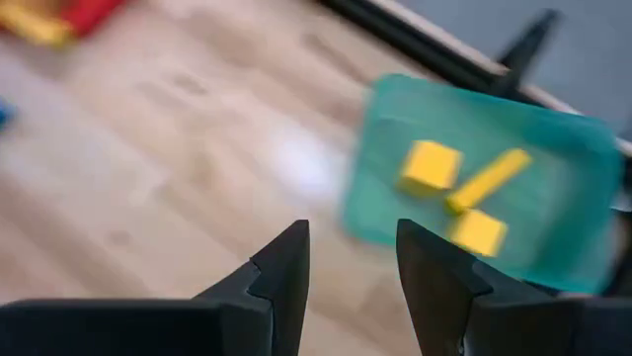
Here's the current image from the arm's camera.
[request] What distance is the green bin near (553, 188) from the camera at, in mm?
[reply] 288 millimeters
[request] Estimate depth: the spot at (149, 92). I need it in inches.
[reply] 12.4 inches
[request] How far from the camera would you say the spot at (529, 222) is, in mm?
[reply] 284 millimeters
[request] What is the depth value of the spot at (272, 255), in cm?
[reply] 7.7 centimeters
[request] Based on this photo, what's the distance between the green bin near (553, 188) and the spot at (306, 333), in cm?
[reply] 25.6 centimeters
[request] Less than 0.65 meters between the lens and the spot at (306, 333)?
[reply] Yes
